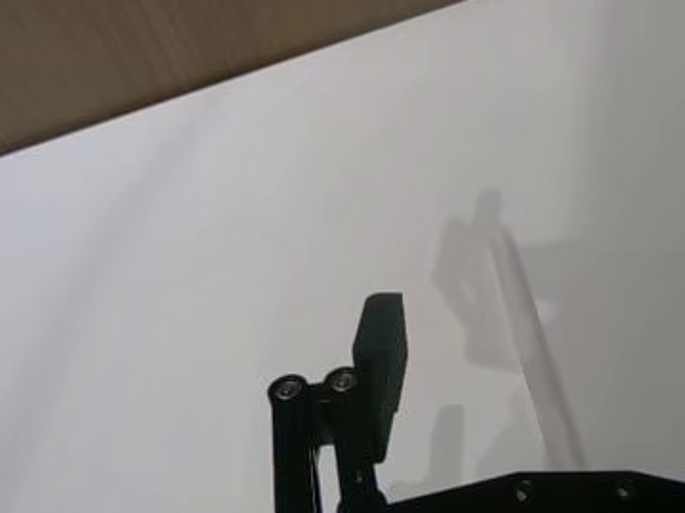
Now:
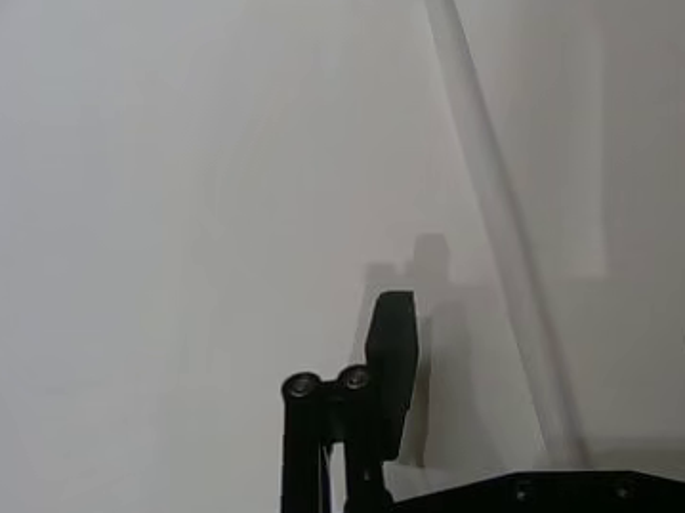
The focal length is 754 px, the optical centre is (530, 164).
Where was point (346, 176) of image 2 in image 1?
[427, 422]
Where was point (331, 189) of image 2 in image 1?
[414, 436]
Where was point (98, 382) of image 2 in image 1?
out of view
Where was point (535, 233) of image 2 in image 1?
hidden
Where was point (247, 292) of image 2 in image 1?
out of view
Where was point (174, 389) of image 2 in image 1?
out of view
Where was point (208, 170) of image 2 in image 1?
hidden
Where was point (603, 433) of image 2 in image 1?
out of view
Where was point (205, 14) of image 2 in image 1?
[296, 258]
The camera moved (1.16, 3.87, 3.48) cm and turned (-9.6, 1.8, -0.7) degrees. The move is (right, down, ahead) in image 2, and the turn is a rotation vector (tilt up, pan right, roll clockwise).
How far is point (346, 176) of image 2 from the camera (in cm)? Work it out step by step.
In image 1: (427, 422)
Lens distortion: small
With the camera's turn undone = (427, 422) rotated by (9.6, -1.8, 0.7) degrees = (405, 287)
Disparity in y = 287 − 176 = 111 px
Pixels from centre = 287 − 164 = 123 px
Depth = (focal length × move down − pixels from centre × move ahead) / disparity = (754 × 3.87 − 123 × 3.48) / 111 = (2917.98 − 428.04) / 111 = 2489.94 / 111 = 22.4 cm
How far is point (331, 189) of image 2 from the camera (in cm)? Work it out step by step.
In image 1: (414, 436)
Lens distortion: small
With the camera's turn undone = (414, 436) rotated by (9.6, -1.8, 0.7) degrees = (393, 300)
Disparity in y = 300 − 189 = 111 px
Pixels from centre = 300 − 164 = 136 px
Depth = (focal length × move down − pixels from centre × move ahead) / disparity = (754 × 3.87 − 136 × 3.48) / 111 = (2917.98 − 473.28) / 111 = 2444.7 / 111 = 22.0 cm
